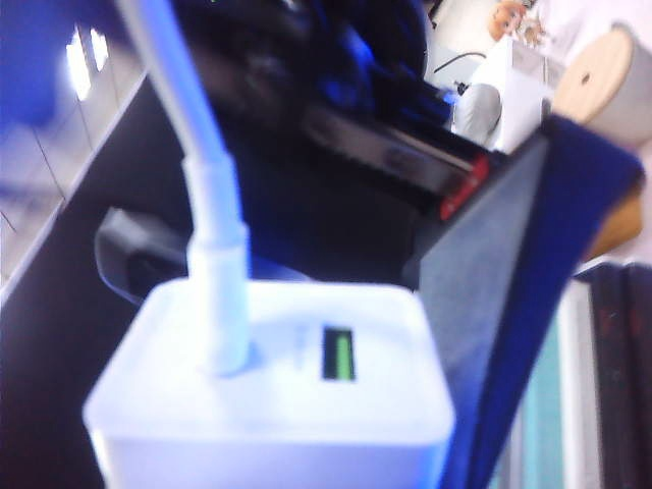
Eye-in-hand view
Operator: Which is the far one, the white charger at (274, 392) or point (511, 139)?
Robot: point (511, 139)
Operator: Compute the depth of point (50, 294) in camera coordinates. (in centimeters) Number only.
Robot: 29.3
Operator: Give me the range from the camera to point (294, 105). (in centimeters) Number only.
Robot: 12.1
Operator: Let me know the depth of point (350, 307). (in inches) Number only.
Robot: 3.0
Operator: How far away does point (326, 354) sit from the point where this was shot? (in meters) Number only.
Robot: 0.067
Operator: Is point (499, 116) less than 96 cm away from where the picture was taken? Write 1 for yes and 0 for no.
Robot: 1
